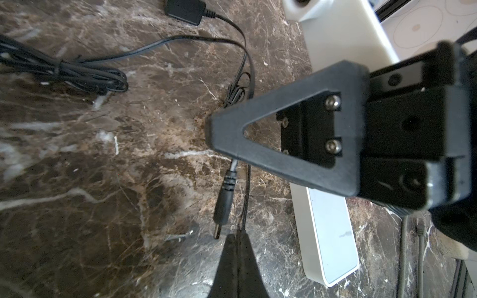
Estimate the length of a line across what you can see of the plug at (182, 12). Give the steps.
Real size ≈ 5.0 cm
Edges: (164, 12), (214, 12)
Size in pixels = 214 - 164 = 50 px
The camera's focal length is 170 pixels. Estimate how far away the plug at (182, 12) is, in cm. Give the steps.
Distance = focal length * real size / size in pixels = 170 * 5.0 / 50 = 17.0 cm
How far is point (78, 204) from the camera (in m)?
0.100
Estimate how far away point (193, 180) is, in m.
0.139
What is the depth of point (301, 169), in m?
0.082
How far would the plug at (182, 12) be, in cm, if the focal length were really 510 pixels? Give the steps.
Distance = focal length * real size / size in pixels = 510 * 5.0 / 50 = 51.0 cm
